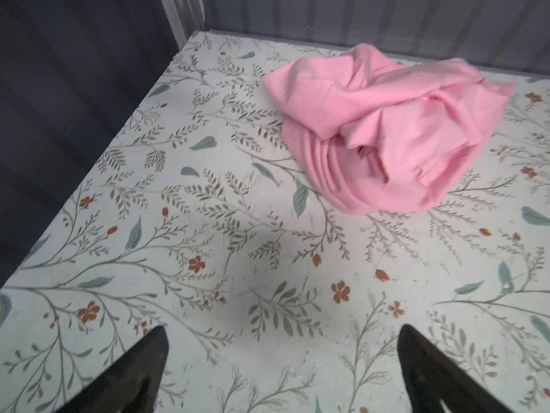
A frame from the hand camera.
The camera sees the point at (516, 145) at a depth of 256 millimeters.
Out of the point at (357, 68) and the point at (420, 355), closest to the camera is the point at (420, 355).
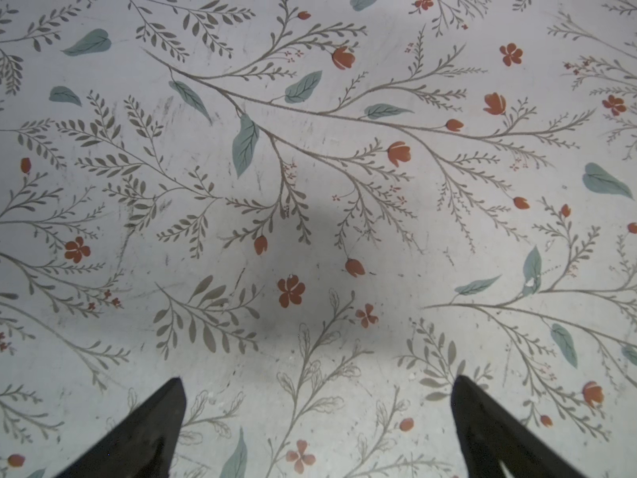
The camera sees the point at (509, 59) at a depth of 186 millimeters.
Out of the point at (234, 86) and the point at (195, 299), closest to the camera is the point at (195, 299).
